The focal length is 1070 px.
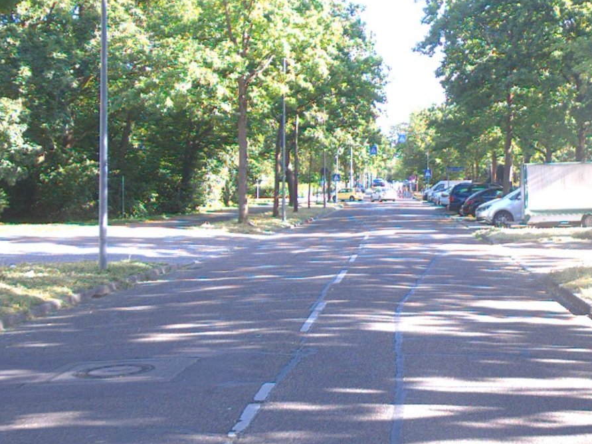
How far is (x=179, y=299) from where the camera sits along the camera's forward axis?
1647 centimetres

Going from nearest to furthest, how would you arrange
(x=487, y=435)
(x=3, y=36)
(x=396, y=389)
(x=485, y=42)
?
(x=487, y=435) < (x=396, y=389) < (x=3, y=36) < (x=485, y=42)

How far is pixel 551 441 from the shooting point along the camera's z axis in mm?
6678

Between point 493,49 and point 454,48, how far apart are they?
316 cm

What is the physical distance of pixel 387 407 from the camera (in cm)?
773

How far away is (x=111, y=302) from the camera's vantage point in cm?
1659

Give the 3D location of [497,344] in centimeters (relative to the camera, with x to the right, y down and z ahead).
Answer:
(208, 121, 1098)

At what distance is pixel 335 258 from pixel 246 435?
17.2 m

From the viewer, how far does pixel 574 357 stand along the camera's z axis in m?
10.0

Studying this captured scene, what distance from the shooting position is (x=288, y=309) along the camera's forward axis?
1408 cm

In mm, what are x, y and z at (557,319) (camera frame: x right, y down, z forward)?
(3190, 1142, 12882)

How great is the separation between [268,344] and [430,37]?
3685 centimetres

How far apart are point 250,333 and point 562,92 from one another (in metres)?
39.0

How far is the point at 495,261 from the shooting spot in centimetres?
2305

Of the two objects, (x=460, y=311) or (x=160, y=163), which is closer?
(x=460, y=311)

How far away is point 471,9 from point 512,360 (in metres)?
38.1

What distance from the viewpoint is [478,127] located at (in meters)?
63.3

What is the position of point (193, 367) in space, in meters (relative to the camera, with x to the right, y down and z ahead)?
(-0.89, 1.23, 9.73)

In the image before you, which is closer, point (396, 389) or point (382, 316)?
point (396, 389)

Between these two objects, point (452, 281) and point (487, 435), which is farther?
point (452, 281)

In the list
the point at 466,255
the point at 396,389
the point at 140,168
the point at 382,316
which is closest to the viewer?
the point at 396,389

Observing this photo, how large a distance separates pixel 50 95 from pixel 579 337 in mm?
35816

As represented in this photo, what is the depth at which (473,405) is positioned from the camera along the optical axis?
784 cm
